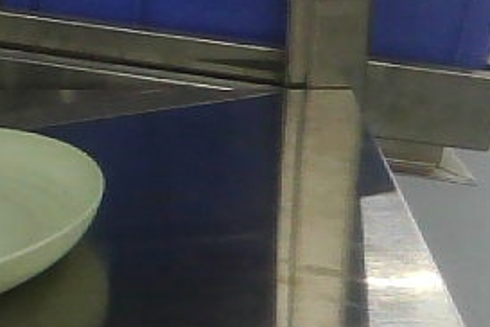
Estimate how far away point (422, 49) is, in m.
0.803
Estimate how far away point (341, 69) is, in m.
0.726
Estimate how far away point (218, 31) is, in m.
0.801
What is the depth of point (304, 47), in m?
0.725
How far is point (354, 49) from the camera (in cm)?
72.2
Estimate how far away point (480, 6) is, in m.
0.787
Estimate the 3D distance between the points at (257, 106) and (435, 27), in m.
0.174
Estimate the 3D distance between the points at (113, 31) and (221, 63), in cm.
10.1
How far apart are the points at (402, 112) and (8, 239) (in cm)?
46.1
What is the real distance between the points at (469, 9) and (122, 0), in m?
0.311
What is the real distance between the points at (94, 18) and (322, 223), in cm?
27.8
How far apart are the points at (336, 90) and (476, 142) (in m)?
0.154
